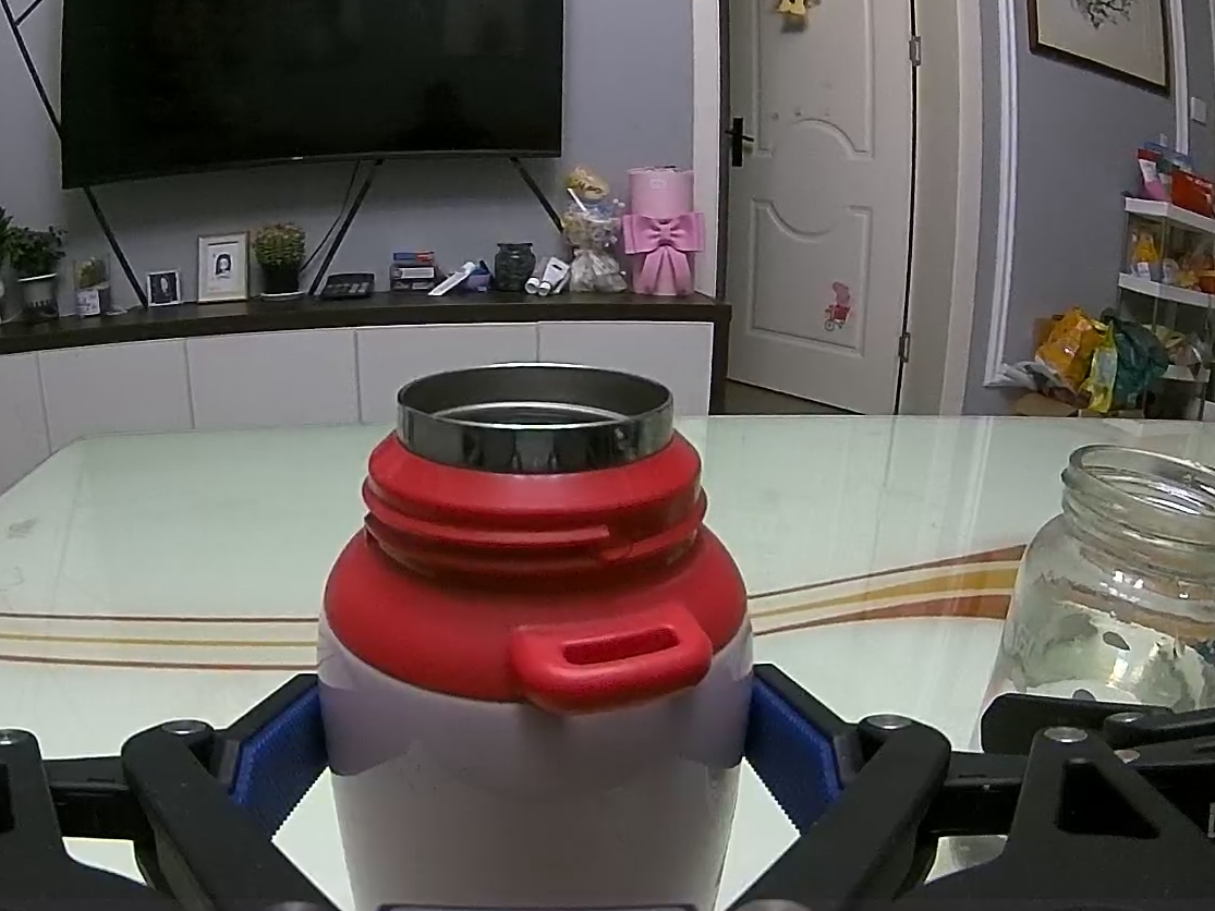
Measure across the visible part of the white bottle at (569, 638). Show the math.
Real size ≈ 6.7 cm
Edge pixels: (318, 641), (752, 637)
Apparent size = √((752 - 318)² + (641 - 637)²) = 434 px
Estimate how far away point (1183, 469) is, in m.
0.162
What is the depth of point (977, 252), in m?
1.970
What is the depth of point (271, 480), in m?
0.507
